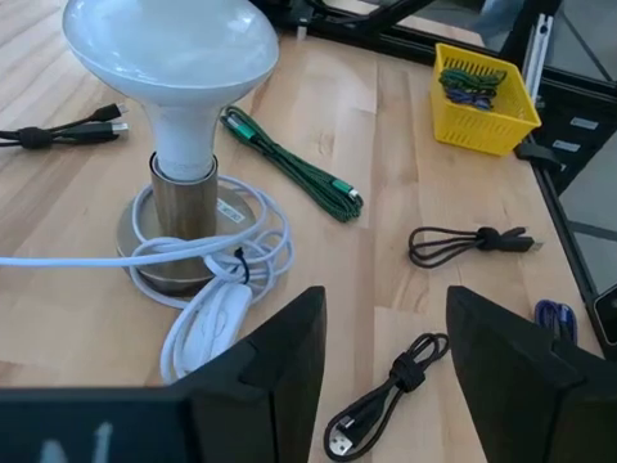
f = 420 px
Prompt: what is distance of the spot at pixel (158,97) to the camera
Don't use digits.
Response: Eighteen centimetres.

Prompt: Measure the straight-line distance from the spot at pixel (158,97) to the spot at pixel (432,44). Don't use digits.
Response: Fifty-six centimetres.

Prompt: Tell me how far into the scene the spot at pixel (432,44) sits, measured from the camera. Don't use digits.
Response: Sixty-three centimetres.

